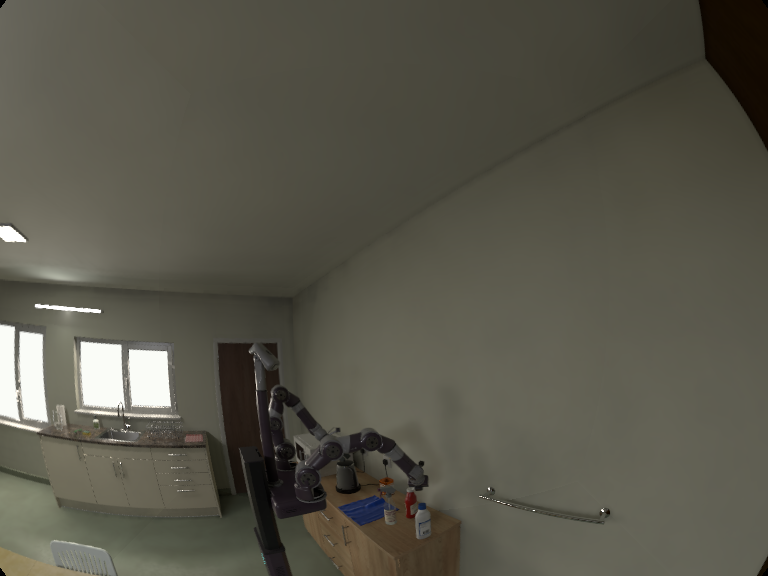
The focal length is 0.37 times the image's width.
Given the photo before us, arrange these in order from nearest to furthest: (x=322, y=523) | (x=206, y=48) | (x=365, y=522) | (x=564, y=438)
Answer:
1. (x=206, y=48)
2. (x=564, y=438)
3. (x=365, y=522)
4. (x=322, y=523)

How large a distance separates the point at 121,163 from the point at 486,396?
6.303ft

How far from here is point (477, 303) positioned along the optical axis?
1266 mm

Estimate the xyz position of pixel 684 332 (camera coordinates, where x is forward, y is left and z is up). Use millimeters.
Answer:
(523, -925, -137)

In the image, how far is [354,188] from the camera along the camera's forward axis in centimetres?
133.4

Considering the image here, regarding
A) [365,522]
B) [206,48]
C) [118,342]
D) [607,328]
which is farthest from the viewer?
[118,342]

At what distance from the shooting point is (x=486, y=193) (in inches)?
48.69

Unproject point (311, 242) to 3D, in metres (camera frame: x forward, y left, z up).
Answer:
(1.953, 0.510, 0.320)

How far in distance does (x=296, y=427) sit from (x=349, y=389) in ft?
5.572

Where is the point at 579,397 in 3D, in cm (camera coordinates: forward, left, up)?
(81.8, -71.0, -39.8)

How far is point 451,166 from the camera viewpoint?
3.929ft

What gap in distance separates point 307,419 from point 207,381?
91.55 inches

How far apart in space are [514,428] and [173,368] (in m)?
3.543

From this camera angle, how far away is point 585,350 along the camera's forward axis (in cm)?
82.6

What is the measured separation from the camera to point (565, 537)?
691 millimetres

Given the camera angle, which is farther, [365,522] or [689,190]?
[365,522]

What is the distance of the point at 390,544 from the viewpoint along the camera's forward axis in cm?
100.6

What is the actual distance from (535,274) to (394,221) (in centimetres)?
96.6

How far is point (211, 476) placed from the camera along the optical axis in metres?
2.124

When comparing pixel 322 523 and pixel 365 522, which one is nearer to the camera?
pixel 365 522

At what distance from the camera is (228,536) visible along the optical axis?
1709mm

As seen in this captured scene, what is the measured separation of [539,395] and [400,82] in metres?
1.220

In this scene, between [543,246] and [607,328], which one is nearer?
[607,328]
